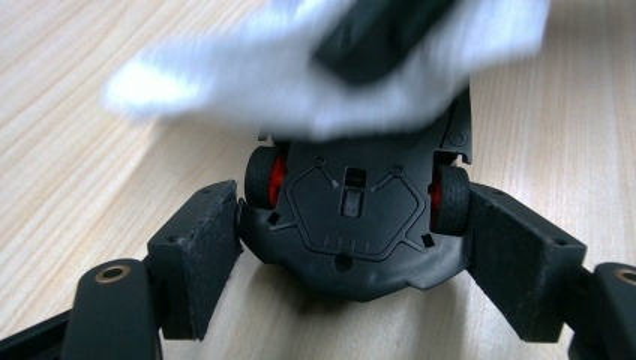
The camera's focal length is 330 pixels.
the black toy car seen at (353,258) observed depth ... 8.1 centimeters.
sensor-to-wipe seen at (248,83) distance ... 8.1 centimeters.
camera depth of the point at (347,131) ... 8.5 centimeters.
the point at (50,50) distance from viewpoint ... 18.5 centimeters.
3D dist the point at (50,50) to the wipe seen at (248,83) ... 17.9 centimeters.
distance camera to the point at (162,141) ... 14.6 centimeters.
camera range to the point at (120,140) ... 14.8 centimeters.
